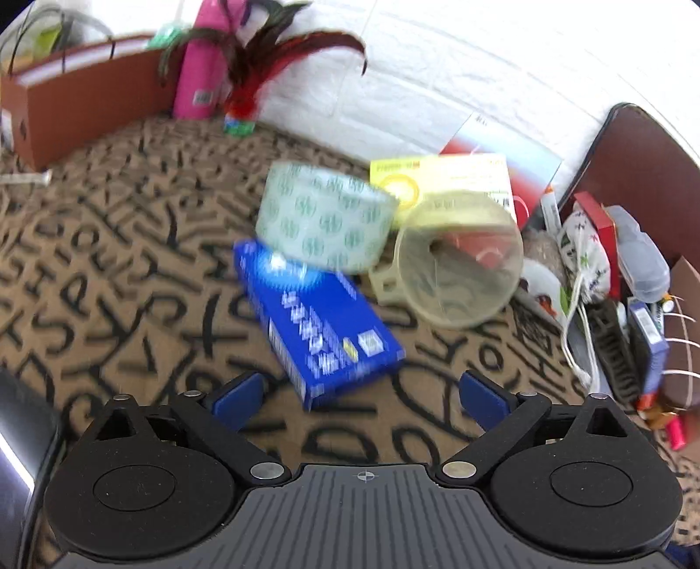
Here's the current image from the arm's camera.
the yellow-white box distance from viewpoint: 25cm
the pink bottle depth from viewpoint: 32cm
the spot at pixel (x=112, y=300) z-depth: 15cm
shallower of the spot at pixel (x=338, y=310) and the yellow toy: not visible
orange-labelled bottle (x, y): not in the image
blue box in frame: yes
